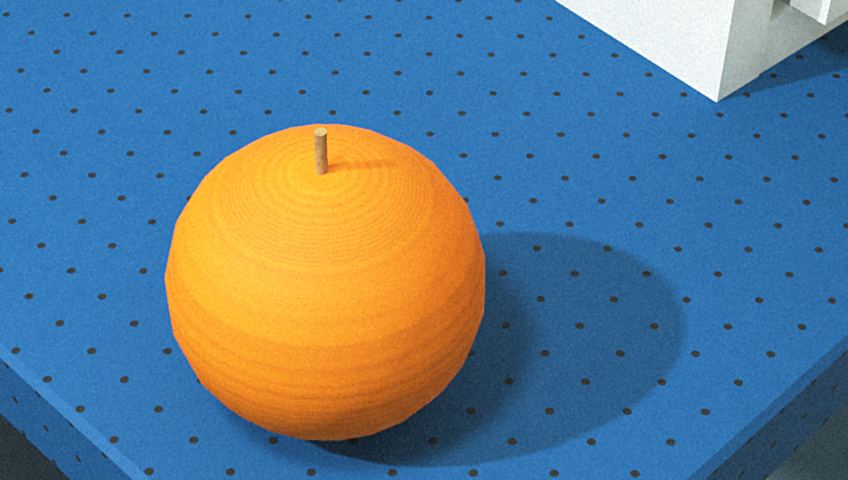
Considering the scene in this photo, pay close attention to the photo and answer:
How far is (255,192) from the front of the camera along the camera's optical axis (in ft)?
1.05

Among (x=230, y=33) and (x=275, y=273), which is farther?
(x=230, y=33)

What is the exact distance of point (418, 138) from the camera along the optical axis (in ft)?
1.40

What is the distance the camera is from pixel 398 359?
1.040ft

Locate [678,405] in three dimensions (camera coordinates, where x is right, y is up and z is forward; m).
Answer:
(0.057, -0.037, 0.360)

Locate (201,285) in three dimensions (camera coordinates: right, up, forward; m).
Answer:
(-0.044, -0.009, 0.318)

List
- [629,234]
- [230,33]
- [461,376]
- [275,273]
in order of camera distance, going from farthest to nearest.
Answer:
[230,33] → [629,234] → [461,376] → [275,273]

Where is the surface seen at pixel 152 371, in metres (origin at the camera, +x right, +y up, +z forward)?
(-0.061, -0.030, 0.365)

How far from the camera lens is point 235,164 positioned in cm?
32.9

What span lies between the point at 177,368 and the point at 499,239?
86mm

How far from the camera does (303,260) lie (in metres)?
0.31

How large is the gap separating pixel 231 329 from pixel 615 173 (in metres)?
0.14

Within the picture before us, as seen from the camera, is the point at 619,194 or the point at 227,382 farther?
the point at 619,194

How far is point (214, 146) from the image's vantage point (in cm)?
42.2

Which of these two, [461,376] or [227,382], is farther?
[461,376]

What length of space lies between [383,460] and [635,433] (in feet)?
0.18

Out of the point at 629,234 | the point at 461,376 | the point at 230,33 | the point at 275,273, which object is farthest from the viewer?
the point at 230,33

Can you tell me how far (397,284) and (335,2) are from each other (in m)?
0.17

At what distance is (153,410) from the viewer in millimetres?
357

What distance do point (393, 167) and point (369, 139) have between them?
0.43 inches

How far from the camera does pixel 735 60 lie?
432 mm

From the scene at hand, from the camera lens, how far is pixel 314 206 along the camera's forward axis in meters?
0.32

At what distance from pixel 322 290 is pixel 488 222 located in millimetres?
100
